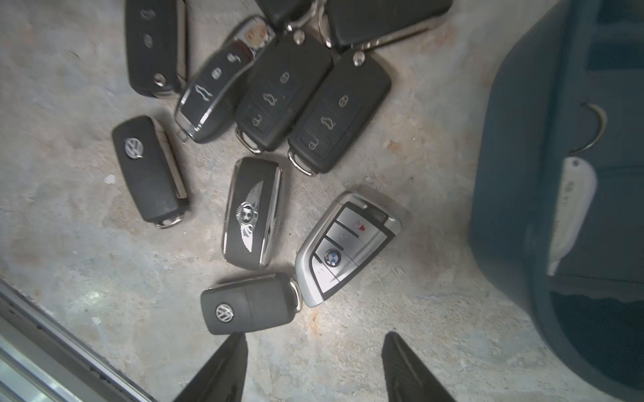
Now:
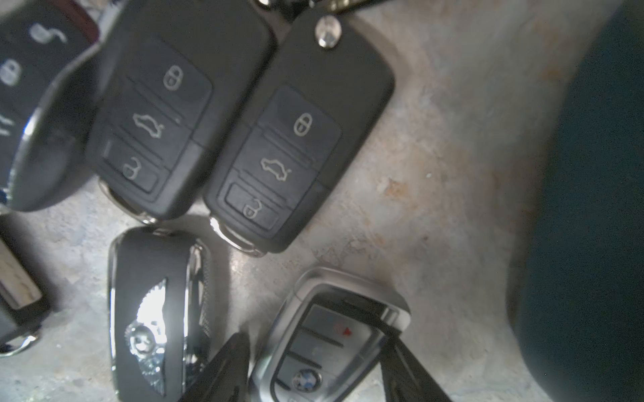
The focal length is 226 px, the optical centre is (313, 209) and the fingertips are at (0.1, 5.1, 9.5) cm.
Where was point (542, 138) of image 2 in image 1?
[482, 118]
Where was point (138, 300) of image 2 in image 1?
[247, 191]
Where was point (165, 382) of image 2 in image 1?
[252, 244]
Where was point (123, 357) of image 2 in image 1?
[232, 225]
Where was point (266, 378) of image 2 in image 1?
[308, 251]
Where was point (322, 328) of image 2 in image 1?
[348, 223]
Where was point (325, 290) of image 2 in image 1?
[353, 200]
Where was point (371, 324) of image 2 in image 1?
[377, 226]
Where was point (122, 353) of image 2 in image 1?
[232, 222]
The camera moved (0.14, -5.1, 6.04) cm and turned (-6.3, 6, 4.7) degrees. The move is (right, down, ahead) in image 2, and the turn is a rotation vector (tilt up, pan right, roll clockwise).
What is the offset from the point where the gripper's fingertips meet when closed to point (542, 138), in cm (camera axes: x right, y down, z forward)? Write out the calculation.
Same point in image 1: (482, 118)
Lens distortion: small
With the camera's turn undone = (482, 118) rotated by (6.3, -6, -4.7) degrees = (447, 83)
Shift in x = 447 - 542 = -95 px
Pixels from centre = 447 - 313 = 134 px
Depth = (focal length × move right - pixels from centre × move ahead) / shift = (226 × 0.14 - 134 × 6.04) / (-95) = (31.64 - 809.36) / (-95) = -777.72 / (-95) = 8.2 cm
Right of the camera ≈ 8.3 cm
Down from the camera ≈ -2.4 cm
Offset = (right, down, depth) - fingertips = (8.3, -2.4, 8.2) - (0.1, 5.1, 9.5) = (8.2, -7.5, -1.3) cm
If I closed now, would that point be between the fingertips? no
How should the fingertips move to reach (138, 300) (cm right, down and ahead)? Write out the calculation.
Same point in image 1: (247, 191)
Lens distortion: small
With the camera's turn undone = (247, 191) rotated by (6.3, -6, -4.7) degrees = (217, 171)
Shift in y = 171 - 300 = -129 px
Pixels from centre = 171 - 209 = -38 px
Depth = (focal length × move down - pixels from centre × move ahead) / shift = (226 × (-5.1) - (-38) × 6.04) / (-129) = (-1152.6 - (-229.52)) / (-129) = -923.08 / (-129) = 7.2 cm
Right of the camera ≈ -5.6 cm
Down from the camera ≈ 2.7 cm
Offset = (right, down, depth) - fingertips = (-5.6, 2.7, 7.2) - (0.1, 5.1, 9.5) = (-5.7, -2.4, -2.3) cm
If I closed now, would that point be between the fingertips? no
